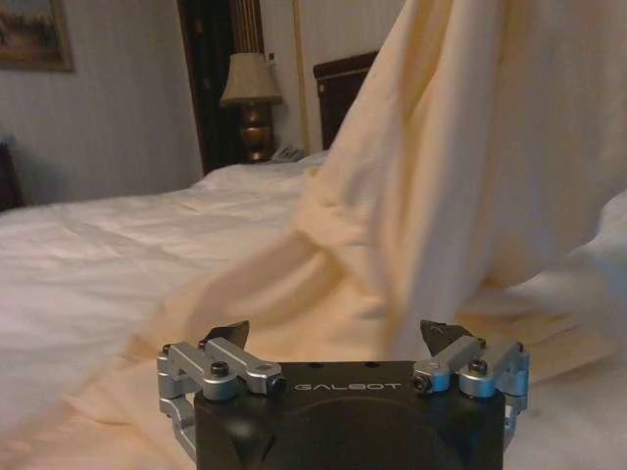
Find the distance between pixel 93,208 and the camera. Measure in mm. About 1371 mm
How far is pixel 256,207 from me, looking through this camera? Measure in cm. About 113.8 cm
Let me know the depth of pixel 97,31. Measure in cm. About 313.8 cm
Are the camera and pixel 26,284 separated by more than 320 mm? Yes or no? Yes
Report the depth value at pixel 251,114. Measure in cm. About 272.7 cm
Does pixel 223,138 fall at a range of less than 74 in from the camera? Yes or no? No
